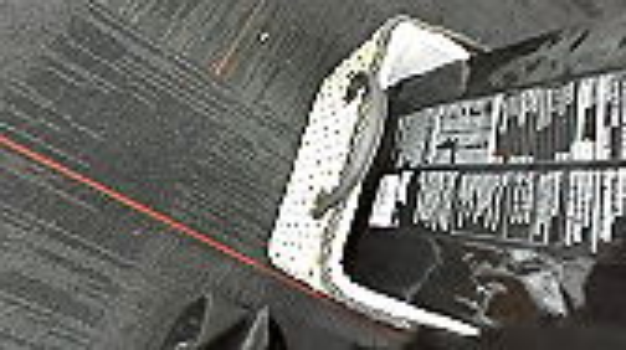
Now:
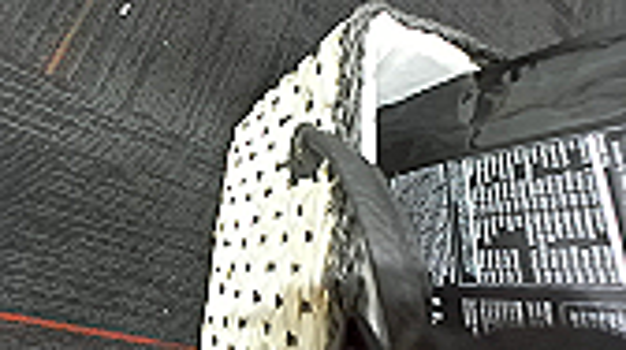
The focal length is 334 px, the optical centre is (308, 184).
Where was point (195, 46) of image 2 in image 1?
[305, 64]
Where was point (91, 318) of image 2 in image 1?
[219, 237]
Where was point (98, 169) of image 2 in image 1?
[236, 141]
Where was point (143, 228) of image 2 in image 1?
[257, 185]
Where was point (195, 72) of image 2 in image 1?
[303, 82]
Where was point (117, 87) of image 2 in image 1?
[253, 88]
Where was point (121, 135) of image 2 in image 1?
[252, 120]
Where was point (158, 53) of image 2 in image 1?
[281, 68]
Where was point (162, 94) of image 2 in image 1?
[281, 96]
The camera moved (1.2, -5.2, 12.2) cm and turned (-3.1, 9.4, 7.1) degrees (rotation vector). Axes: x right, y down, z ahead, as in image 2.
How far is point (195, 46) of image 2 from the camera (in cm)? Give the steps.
In image 1: (305, 64)
Lens distortion: small
Corrected for the turn = (305, 64) rotated by (3.1, -9.4, -7.1) degrees = (232, 45)
Shift in x = 232 - 195 = 37 px
Pixels from centre = 232 - 308 = -76 px
Depth = (focal length * move right - pixels from centre * move ahead) / shift = (334 * 1.2 - (-76) * 12.2) / 37 = (400.8 - (-927.2)) / 37 = 1328 / 37 = 35.9 cm
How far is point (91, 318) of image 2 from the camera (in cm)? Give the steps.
In image 1: (219, 237)
Lens distortion: small
Corrected for the turn = (219, 237) rotated by (3.1, -9.4, -7.1) degrees = (165, 236)
Shift in y = 236 - 318 = -82 px
Pixels from centre = 236 - 184 = 52 px
Depth = (focal length * move down - pixels from centre * move ahead) / shift = (334 * (-5.2) - 52 * 12.2) / (-82) = (-1736.8 - 634.4) / (-82) = -2371.2 / (-82) = 28.9 cm
